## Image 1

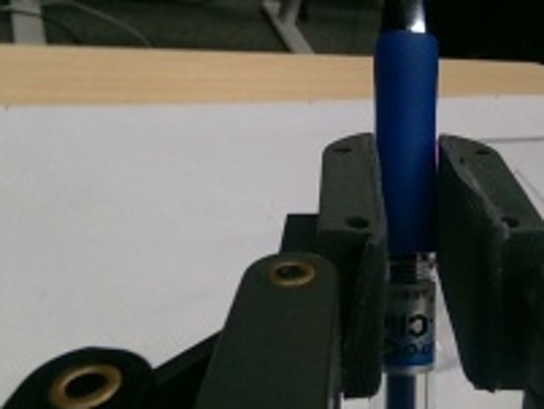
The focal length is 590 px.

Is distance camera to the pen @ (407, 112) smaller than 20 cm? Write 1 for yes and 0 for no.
1

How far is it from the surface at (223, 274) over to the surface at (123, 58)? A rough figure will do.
23 cm

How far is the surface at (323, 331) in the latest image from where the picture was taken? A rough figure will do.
6 cm

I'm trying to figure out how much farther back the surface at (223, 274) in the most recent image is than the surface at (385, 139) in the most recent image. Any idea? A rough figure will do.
20 cm

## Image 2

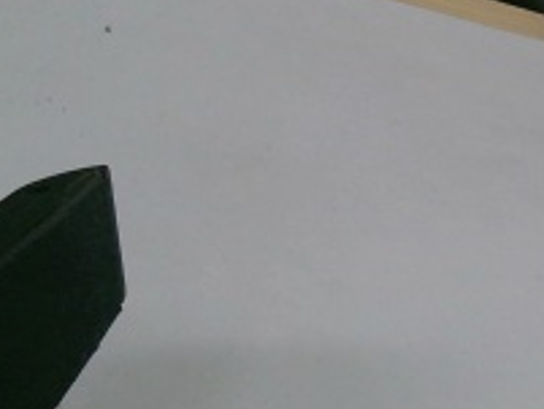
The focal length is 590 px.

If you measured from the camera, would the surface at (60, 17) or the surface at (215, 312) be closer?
the surface at (215, 312)

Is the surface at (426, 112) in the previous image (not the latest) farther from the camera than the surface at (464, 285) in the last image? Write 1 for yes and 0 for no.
0

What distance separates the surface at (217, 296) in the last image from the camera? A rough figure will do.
21 cm

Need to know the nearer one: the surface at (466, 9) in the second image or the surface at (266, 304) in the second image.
the surface at (266, 304) in the second image

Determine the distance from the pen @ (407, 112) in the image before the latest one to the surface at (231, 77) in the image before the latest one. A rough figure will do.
39 cm

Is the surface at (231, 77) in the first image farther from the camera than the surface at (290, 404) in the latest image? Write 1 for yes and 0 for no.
1

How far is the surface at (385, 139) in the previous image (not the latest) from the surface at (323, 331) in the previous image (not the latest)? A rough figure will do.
5 cm

